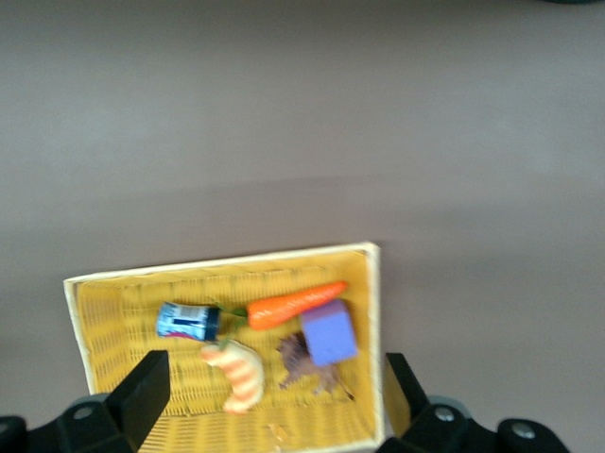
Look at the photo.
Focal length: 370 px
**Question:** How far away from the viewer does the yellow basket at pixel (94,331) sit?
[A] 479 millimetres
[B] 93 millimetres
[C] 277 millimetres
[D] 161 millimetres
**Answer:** A

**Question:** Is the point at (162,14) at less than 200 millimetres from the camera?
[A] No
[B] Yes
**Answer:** A

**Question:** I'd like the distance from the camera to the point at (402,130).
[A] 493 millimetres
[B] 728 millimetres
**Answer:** A

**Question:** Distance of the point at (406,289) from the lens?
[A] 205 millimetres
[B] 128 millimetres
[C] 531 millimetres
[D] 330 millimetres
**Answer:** C

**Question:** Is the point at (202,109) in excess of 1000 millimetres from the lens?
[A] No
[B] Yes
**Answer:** A

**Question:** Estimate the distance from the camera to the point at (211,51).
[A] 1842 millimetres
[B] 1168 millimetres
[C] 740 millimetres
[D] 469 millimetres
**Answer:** D

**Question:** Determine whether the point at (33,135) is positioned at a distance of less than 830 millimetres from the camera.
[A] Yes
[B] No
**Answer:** A

